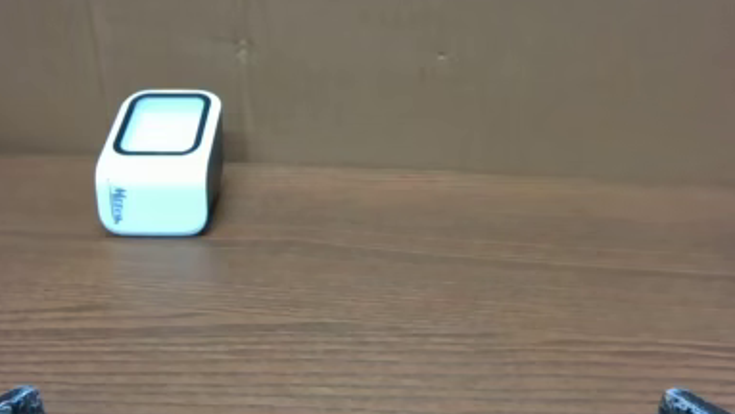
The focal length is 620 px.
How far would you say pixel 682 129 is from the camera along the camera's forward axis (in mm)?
602

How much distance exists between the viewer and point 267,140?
0.641 meters

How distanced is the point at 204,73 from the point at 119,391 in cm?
35.6

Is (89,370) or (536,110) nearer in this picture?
(89,370)

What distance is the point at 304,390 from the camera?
0.357m

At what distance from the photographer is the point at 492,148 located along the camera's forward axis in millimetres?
626

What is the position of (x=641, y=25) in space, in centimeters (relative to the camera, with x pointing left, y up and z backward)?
(-24.7, 16.4, -56.3)

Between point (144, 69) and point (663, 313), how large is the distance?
0.511 metres

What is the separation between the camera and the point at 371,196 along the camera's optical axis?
1.915 ft

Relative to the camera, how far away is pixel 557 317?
1.387ft

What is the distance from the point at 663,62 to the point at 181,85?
1.517ft

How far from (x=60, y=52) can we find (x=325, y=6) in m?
0.277

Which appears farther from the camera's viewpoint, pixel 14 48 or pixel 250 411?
pixel 14 48

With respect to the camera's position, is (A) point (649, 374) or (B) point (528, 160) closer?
(A) point (649, 374)

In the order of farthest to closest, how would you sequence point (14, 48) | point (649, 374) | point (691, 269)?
point (14, 48)
point (691, 269)
point (649, 374)

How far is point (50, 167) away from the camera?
63.2cm

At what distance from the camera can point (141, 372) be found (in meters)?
0.365

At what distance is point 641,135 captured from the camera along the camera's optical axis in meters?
0.608

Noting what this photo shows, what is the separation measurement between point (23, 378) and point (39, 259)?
0.141 meters

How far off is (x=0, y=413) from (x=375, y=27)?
540mm

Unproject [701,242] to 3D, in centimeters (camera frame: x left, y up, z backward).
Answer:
(-27.3, -2.9, -51.8)

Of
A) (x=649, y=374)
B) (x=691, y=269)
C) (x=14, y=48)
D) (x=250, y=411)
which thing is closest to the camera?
(x=250, y=411)

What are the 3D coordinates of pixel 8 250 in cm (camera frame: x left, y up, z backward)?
(28.8, -3.4, -48.7)
